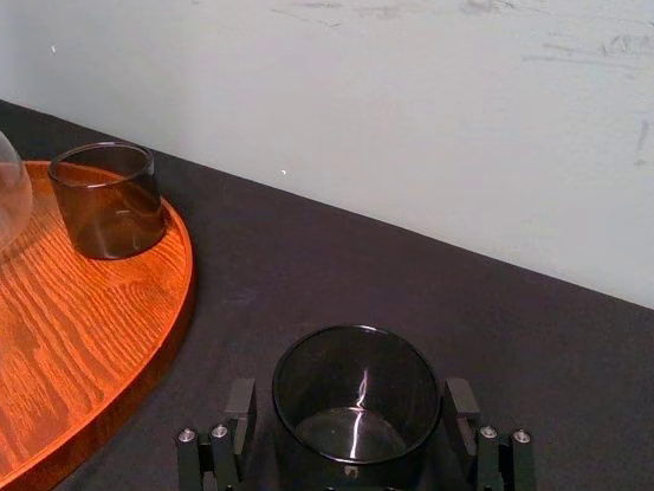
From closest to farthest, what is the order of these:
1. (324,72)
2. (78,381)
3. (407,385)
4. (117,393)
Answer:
(407,385)
(117,393)
(78,381)
(324,72)

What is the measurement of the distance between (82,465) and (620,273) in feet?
1.12

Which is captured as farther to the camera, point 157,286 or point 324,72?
point 324,72

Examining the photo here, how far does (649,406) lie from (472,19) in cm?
24.6

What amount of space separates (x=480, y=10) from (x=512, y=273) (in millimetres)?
177

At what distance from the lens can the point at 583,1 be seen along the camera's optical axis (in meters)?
0.26

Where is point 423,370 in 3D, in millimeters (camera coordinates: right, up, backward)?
(39, -50, -185)

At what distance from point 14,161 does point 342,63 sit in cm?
24.2

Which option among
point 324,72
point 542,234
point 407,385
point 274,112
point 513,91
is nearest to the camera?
point 407,385

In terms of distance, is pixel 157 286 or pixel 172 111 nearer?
pixel 157 286

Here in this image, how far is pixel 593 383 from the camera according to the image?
0.25m

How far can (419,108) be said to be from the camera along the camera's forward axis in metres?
0.33

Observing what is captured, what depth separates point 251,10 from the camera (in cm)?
36.2

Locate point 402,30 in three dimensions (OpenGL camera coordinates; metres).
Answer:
(0.051, 0.145, -0.313)

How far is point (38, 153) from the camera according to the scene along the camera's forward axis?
1.538ft

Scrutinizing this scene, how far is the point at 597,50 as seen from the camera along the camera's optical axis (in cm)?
26.5

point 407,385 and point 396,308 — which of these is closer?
point 407,385

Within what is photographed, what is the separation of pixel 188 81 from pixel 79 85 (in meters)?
0.17

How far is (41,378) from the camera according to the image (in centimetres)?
24.0

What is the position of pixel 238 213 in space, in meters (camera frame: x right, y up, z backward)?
(-0.073, 0.026, -0.385)

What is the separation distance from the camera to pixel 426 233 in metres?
0.38

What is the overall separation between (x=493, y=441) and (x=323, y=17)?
0.30m

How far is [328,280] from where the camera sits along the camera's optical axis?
318 mm
